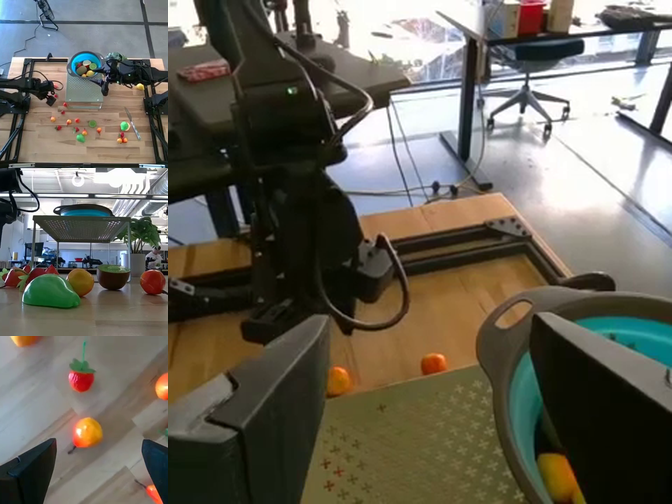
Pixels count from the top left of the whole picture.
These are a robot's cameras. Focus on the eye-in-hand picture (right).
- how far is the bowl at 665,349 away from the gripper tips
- 28.5 centimeters.
